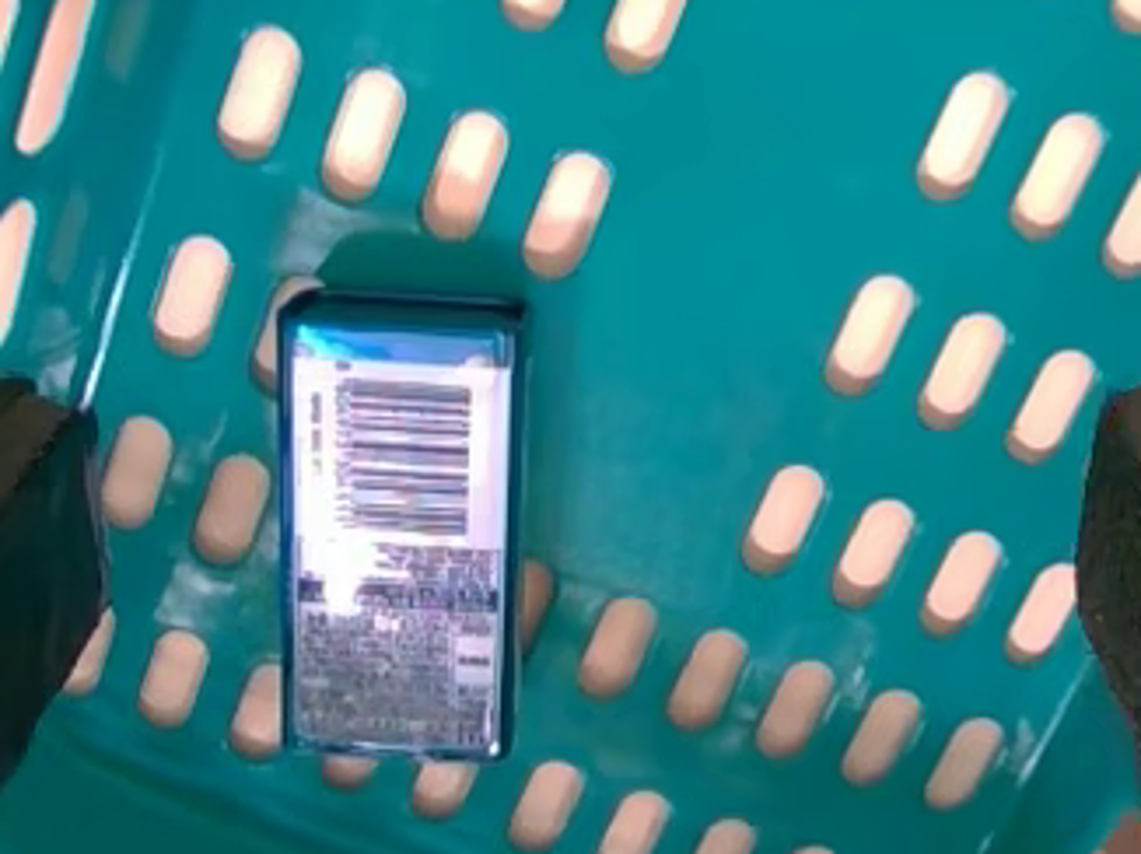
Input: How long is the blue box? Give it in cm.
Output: 7.7 centimetres
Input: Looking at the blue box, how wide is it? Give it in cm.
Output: 3.7 centimetres
